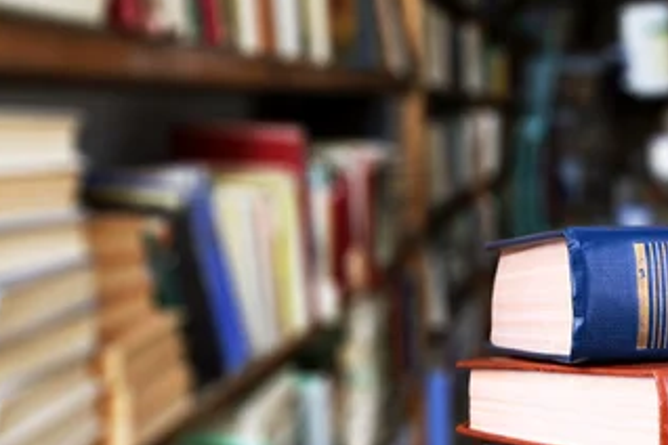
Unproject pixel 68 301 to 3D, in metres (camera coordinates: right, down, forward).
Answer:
(-0.24, 0.07, 1.28)

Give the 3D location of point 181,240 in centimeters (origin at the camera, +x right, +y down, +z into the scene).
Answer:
(-18, 2, 172)

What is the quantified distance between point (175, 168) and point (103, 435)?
1.79 feet

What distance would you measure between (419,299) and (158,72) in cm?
247

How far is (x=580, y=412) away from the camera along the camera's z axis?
540mm

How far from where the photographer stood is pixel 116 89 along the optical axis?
93.2 inches

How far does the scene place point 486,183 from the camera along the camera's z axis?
6.72 meters

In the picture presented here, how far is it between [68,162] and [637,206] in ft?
14.6

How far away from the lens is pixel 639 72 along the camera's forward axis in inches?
191

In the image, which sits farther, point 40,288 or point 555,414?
point 40,288

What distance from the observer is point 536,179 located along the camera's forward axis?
7.89 meters

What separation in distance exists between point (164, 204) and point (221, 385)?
0.93 ft

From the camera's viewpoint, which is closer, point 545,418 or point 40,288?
point 545,418

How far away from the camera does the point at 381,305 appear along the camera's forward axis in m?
3.44

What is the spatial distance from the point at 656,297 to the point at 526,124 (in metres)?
7.78

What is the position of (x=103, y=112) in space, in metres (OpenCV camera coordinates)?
(-0.38, -0.18, 2.37)

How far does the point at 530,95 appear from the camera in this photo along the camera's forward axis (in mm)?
8485

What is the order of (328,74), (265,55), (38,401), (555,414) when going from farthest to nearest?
(328,74) → (265,55) → (38,401) → (555,414)

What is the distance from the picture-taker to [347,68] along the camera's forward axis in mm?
2823

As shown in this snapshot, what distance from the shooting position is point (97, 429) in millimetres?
1381

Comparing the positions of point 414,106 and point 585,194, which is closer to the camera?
point 414,106

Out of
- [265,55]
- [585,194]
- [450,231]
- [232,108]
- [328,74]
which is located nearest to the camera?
[265,55]

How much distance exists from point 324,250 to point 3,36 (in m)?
1.35
